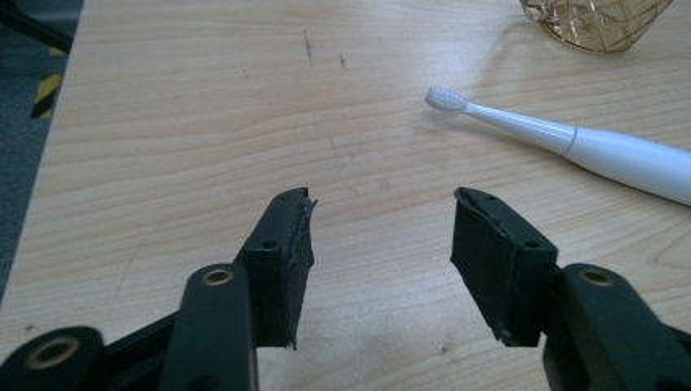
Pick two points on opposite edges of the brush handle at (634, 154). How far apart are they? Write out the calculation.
Physical size ~ 2.4 cm
Edges: (625, 183), (640, 139)
Size in pixels = sqrt((640 - 625)**2 + (183 - 139)**2) = 46 px
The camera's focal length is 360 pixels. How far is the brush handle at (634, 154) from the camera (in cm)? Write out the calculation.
Distance = focal length * physical size / size in pixels = 360 * 2.4 / 46 = 18.8 cm
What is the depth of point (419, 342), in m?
0.140
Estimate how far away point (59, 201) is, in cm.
16.4
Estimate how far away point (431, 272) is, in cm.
15.7
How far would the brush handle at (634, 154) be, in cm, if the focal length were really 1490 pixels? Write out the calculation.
Distance = focal length * physical size / size in pixels = 1490 * 2.4 / 46 = 77.7 cm
